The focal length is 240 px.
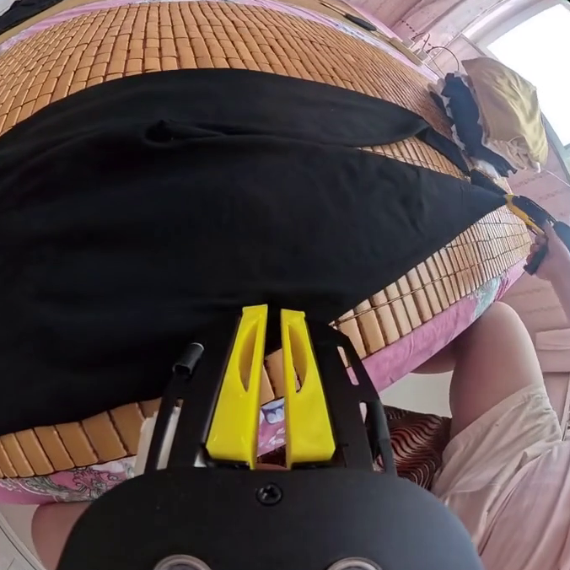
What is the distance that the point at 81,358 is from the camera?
0.116 metres

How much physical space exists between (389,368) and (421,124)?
0.471 m

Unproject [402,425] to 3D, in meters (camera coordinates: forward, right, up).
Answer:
(0.366, 0.225, -0.258)

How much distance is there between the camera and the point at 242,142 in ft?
0.616

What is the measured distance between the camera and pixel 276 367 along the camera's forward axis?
17.4cm

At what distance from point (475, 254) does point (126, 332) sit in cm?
52.9

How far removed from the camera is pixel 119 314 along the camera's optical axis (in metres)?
0.132

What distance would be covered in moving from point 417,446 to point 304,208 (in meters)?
0.383

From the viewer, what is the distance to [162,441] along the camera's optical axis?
0.186ft

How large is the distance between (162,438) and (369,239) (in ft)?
0.782

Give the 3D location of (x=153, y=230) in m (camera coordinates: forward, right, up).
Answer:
(0.151, -0.093, 0.040)

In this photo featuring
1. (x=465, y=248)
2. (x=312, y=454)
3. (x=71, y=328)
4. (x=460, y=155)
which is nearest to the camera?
(x=312, y=454)

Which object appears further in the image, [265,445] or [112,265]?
[265,445]

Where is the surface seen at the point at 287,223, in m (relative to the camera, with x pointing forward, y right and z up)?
(0.198, 0.003, 0.052)

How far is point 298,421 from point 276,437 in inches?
6.06

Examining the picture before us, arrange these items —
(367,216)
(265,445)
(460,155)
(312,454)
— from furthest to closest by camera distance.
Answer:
(460,155), (367,216), (265,445), (312,454)

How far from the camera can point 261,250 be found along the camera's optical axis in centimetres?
18.6

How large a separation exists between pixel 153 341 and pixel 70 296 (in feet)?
0.224

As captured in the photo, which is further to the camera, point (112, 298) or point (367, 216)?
point (367, 216)

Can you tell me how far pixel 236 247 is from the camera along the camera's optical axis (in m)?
0.177

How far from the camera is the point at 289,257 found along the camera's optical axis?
7.69 inches

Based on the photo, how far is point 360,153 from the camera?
25.6 cm

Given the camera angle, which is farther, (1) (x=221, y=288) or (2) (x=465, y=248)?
(2) (x=465, y=248)
